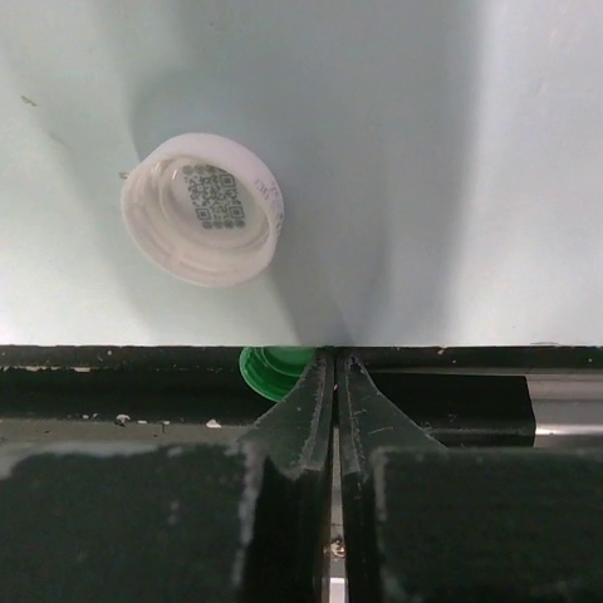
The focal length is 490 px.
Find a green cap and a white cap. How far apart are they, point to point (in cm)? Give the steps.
Green cap: at (273, 371), depth ≈ 15.2 cm
White cap: at (202, 200), depth ≈ 10.3 cm
Difference in the image plane ≈ 4.3 cm
Depth difference = 15.2 − 10.3 = 4.9 cm
Straight-line distance = √(difference in the image plane² + depth difference²) = √(4.3² + 4.9²) = 6.5 cm
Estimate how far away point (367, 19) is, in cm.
7.8
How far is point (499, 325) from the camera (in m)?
0.12
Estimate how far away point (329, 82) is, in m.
0.09
